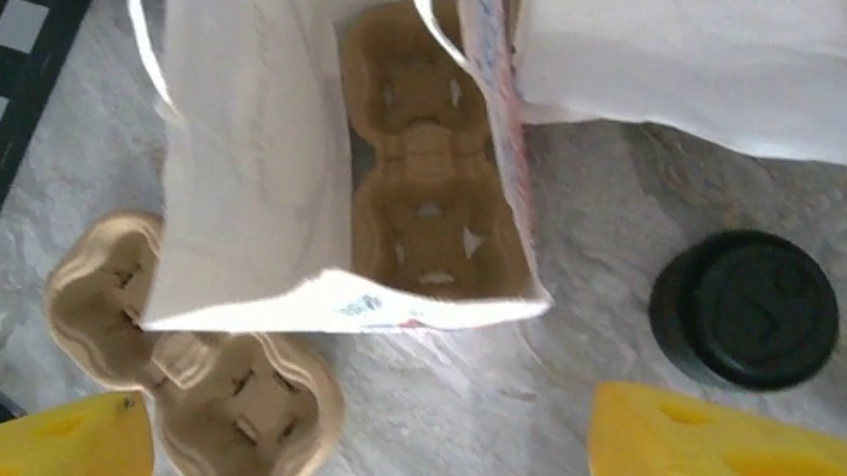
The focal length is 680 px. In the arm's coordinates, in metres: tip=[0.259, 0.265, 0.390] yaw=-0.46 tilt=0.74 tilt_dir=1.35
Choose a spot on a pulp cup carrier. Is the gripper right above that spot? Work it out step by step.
Pulp cup carrier: at (425, 183)
Going straight down, the gripper lands at: (489, 367)
Gap right in the image ≈ -0.031 m
Gap up in the image ≈ 0.115 m
Image right, in the arm's axes = (cos(yaw), sin(yaw)) = (cos(-0.46), sin(-0.46)) = (0.896, -0.444)
Image up, in the arm's axes = (-sin(yaw), cos(yaw)) = (0.444, 0.896)
Move = gap right × image right + gap up × image up = -0.031 × (0.896, -0.444) + 0.115 × (0.444, 0.896) = (0.023, 0.117) m
New position = tip + move = (0.259, 0.265) + (0.023, 0.117) = (0.282, 0.382) m
Distance to move = √(0.023² + 0.117²) = 0.119 m
Lined up (within 0.02 m)? 0.119 ≥ 0.02, so no
